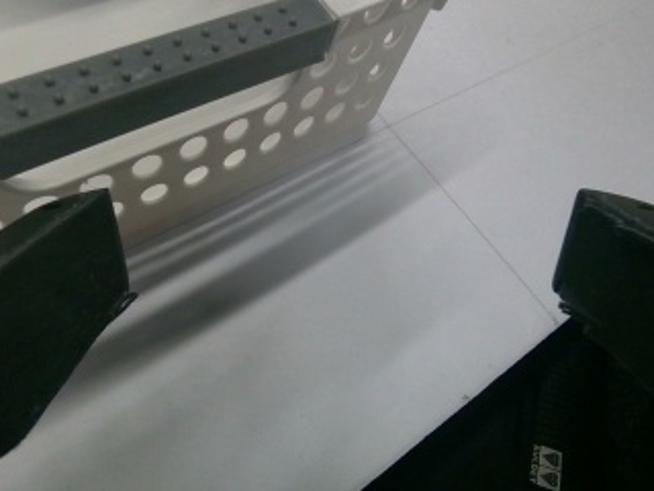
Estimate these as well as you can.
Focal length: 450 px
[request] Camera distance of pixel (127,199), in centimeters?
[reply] Approximately 13.2 cm.
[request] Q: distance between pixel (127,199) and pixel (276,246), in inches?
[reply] About 2.2 in apart.
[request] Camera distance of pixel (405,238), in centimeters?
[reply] About 17.8 cm from the camera.
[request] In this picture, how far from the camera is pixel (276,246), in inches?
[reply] Depth: 6.5 in.
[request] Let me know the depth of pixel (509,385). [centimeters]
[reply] I'd say 15.8 cm.
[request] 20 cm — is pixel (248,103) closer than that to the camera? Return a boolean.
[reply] True
